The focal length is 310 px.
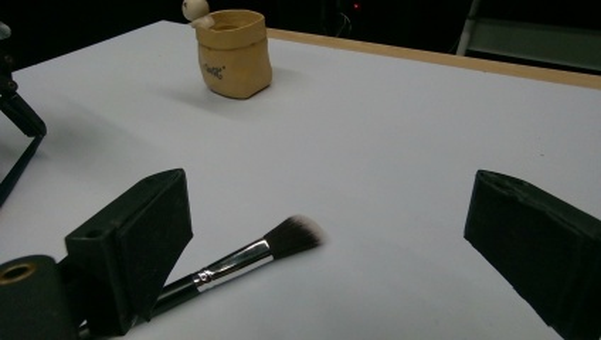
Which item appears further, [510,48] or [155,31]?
[510,48]

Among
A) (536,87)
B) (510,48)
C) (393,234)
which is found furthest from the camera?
(510,48)

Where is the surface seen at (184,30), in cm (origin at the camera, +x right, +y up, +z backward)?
(-21.1, 25.6, -56.2)

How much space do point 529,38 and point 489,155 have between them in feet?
4.889

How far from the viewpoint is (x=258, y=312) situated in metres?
0.166

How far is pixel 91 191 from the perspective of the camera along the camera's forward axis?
0.248m

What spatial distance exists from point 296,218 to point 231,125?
145 mm

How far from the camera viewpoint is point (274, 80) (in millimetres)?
382

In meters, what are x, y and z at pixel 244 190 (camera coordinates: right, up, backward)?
(-0.043, -0.016, -0.237)

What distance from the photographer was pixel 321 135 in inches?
11.28

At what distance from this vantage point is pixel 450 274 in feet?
0.573

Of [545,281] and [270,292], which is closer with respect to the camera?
[545,281]

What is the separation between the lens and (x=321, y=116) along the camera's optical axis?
1.020 feet

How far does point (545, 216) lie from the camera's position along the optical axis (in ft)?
0.222

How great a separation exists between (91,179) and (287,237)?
18.6 cm

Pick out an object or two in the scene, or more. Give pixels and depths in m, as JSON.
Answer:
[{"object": "tan cup", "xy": [234, 53], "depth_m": 0.313}]

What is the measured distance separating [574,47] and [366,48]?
52.00 inches

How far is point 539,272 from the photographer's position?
2.79 inches
